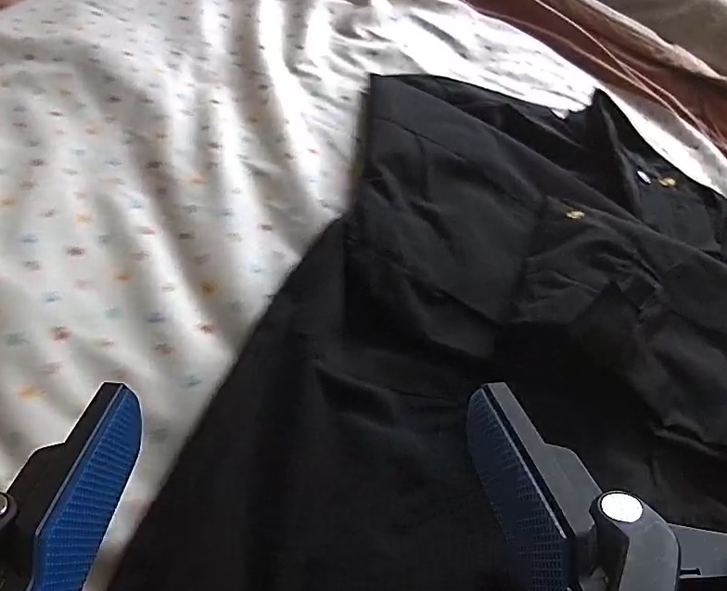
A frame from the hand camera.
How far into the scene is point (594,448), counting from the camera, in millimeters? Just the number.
317
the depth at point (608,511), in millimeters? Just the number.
76
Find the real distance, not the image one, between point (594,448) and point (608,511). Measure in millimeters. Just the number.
269
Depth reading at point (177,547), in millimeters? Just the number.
204
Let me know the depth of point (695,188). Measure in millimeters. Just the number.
554
